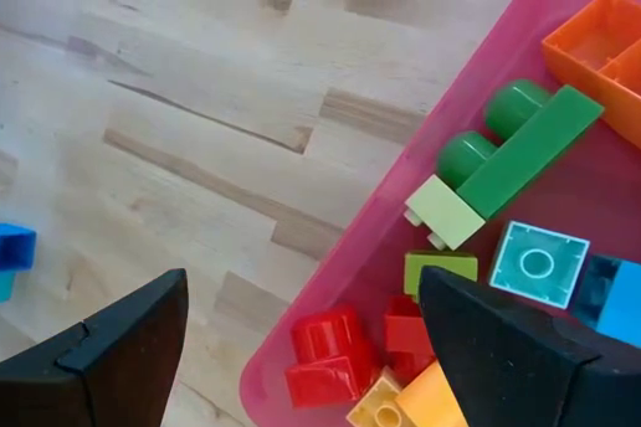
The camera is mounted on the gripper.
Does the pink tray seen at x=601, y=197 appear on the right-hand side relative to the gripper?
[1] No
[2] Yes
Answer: 2
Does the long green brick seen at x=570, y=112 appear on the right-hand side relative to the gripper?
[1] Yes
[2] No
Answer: 1
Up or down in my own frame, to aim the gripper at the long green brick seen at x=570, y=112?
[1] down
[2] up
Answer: 2
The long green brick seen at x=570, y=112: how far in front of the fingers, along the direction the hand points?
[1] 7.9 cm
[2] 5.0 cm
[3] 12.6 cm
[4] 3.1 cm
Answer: 1
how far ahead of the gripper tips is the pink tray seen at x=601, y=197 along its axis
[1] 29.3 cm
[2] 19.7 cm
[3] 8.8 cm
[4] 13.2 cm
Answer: 3
